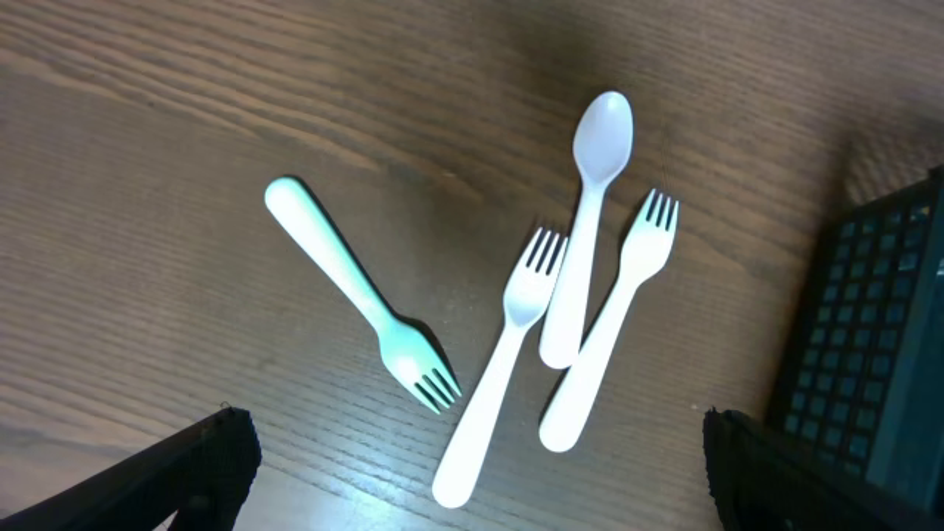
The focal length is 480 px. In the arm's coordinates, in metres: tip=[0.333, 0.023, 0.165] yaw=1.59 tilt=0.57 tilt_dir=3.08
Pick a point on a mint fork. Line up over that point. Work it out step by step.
Mint fork: pixel (410, 359)
Going straight down, the gripper lands at: (454, 361)
Error right in the picture ~ -0.024 m
Error up in the picture ~ 0.002 m
Picture right, in the arm's axes = (cos(yaw), sin(yaw)) = (cos(1.59), sin(1.59)) = (-0.019, 1.000)
Picture up, in the arm's axes = (-sin(yaw), cos(yaw)) = (-1.000, -0.019)
Move = error right * picture right + error up * picture up = -0.024 * (-0.019, 1.000) + 0.002 * (-1.000, -0.019) = (-0.002, -0.024) m
New position = tip + move = (0.333, 0.023) + (-0.002, -0.024) = (0.331, -0.001) m
Distance to move = sqrt((-0.002)**2 + (-0.024)**2) = 0.024 m
Lined up before the move (within 0.02 m)? 0.024 >= 0.02, so no
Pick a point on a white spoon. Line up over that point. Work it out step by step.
White spoon: pixel (605, 127)
Going straight down, the gripper lands at: (454, 361)
Error right in the picture ~ 0.083 m
Error up in the picture ~ 0.132 m
Picture right, in the arm's axes = (cos(yaw), sin(yaw)) = (cos(1.59), sin(1.59)) = (-0.019, 1.000)
Picture up, in the arm's axes = (-sin(yaw), cos(yaw)) = (-1.000, -0.019)
Move = error right * picture right + error up * picture up = 0.083 * (-0.019, 1.000) + 0.132 * (-1.000, -0.019) = (-0.134, 0.080) m
New position = tip + move = (0.333, 0.023) + (-0.134, 0.080) = (0.199, 0.103) m
Distance to move = sqrt((-0.134)**2 + 0.080**2) = 0.156 m
Lined up before the move (within 0.02 m)? 0.156 >= 0.02, so no
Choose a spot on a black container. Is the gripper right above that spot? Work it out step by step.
Black container: pixel (857, 403)
Going straight down, the gripper lands at: (454, 361)
Error right in the picture ~ 0.179 m
Error up in the picture ~ -0.011 m
Picture right, in the arm's axes = (cos(yaw), sin(yaw)) = (cos(1.59), sin(1.59)) = (-0.019, 1.000)
Picture up, in the arm's axes = (-sin(yaw), cos(yaw)) = (-1.000, -0.019)
Move = error right * picture right + error up * picture up = 0.179 * (-0.019, 1.000) + (-0.011) * (-1.000, -0.019) = (0.008, 0.179) m
New position = tip + move = (0.333, 0.023) + (0.008, 0.179) = (0.341, 0.202) m
Distance to move = sqrt(0.008**2 + 0.179**2) = 0.179 m
Lined up (within 0.02 m)? 0.179 >= 0.02, so no
